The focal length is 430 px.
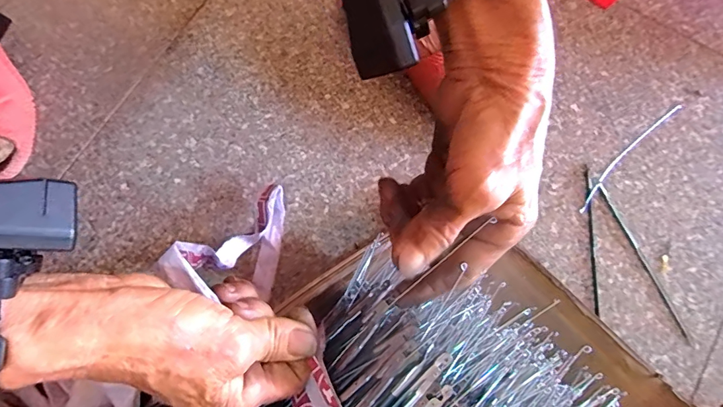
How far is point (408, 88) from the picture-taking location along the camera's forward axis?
0.450 m

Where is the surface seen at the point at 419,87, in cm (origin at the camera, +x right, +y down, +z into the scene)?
(6.0, -12.0, 44.3)

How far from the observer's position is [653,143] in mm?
444

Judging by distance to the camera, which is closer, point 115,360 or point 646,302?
point 115,360

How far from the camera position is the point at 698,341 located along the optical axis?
401 mm

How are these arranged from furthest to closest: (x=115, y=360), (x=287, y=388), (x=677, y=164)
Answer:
(x=677, y=164)
(x=287, y=388)
(x=115, y=360)

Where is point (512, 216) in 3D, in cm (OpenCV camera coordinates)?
(7.9, 0.7, 22.3)

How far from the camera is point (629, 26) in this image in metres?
0.472

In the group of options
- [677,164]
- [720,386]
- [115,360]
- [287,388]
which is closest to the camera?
[115,360]

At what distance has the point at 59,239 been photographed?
0.176m

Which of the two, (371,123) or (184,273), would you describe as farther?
(371,123)

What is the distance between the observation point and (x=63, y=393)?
0.351m

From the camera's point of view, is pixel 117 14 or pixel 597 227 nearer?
pixel 597 227

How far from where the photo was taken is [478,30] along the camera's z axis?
20.7cm

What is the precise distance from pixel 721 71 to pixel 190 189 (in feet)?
1.873

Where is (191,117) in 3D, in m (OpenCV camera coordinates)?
(-0.173, -0.088, 0.437)

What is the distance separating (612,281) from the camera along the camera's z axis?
0.411 meters

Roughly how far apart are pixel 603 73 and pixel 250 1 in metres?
0.389

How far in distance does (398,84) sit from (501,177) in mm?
276

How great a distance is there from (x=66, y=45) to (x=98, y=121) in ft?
0.329

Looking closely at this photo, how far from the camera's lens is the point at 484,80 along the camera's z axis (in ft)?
0.687

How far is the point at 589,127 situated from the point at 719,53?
0.180 m

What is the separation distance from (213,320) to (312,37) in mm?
347
